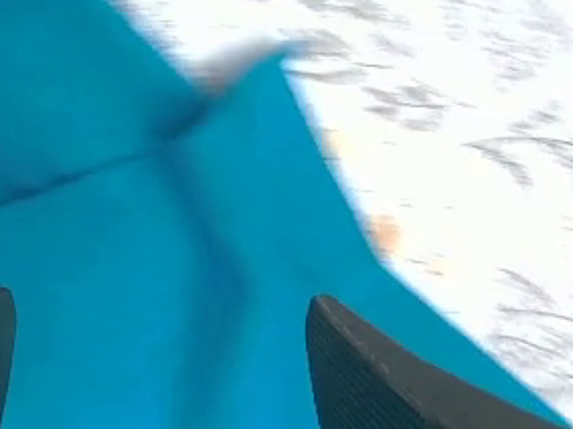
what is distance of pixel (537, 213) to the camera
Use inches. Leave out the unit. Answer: 12
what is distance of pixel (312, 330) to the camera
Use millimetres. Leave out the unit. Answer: 143
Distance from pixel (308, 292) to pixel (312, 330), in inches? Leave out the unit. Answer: 5
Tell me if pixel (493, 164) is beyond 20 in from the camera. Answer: no
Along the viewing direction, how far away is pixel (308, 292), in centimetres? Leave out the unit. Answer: 27
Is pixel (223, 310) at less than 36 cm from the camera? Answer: yes
